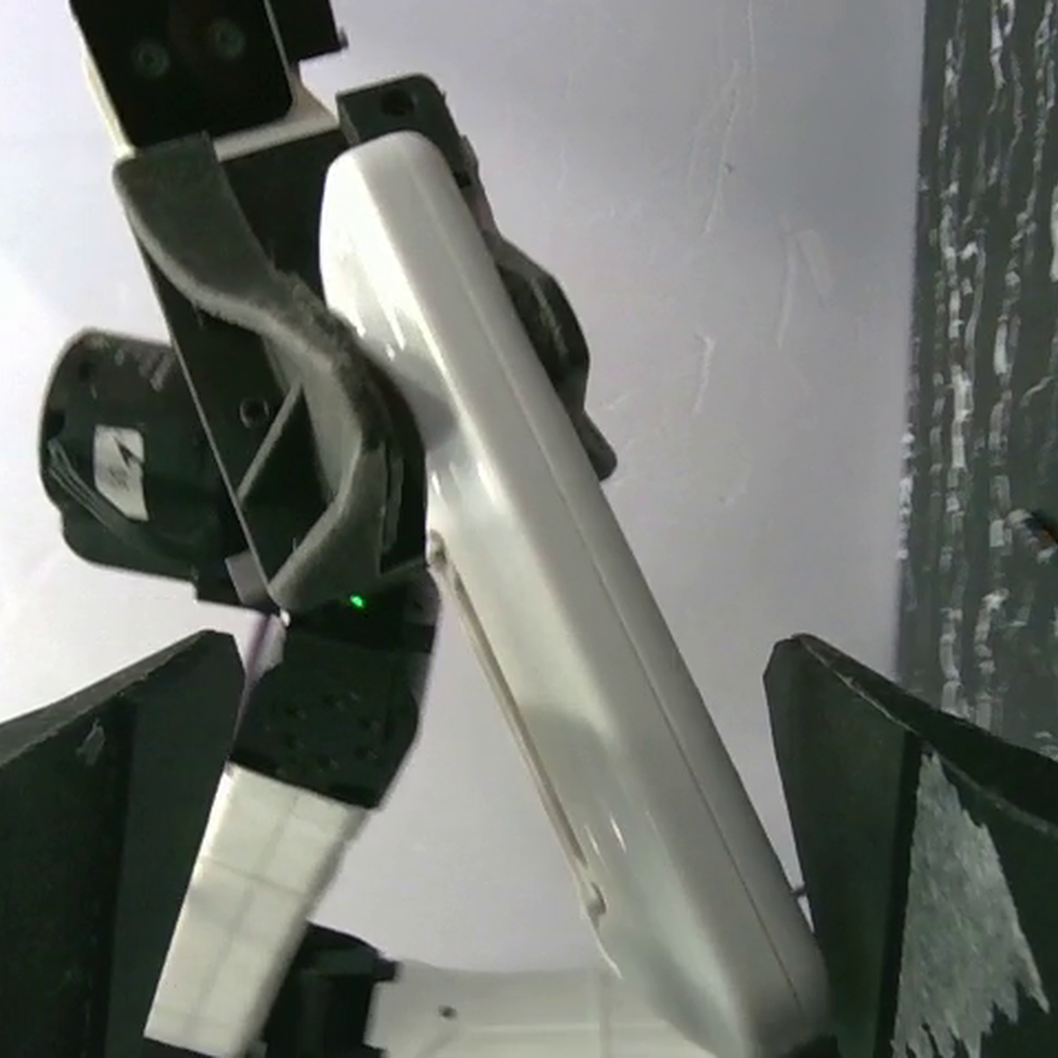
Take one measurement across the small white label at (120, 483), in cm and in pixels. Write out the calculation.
Physical size: about 2.5 cm
Opposite edges: (117, 429), (122, 513)
Apparent size = sqrt((122 - 117)^2 + (513 - 429)^2) = 84 px
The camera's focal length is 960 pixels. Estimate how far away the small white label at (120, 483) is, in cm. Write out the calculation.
Depth = focal length * physical size / apparent size = 960 * 2.5 / 84 = 28.6 cm
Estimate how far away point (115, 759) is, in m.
0.107
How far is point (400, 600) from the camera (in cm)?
30.5
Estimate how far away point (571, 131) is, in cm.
66.7
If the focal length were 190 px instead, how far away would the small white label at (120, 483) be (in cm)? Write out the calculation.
Depth = focal length * physical size / apparent size = 190 * 2.5 / 84 = 5.7 cm
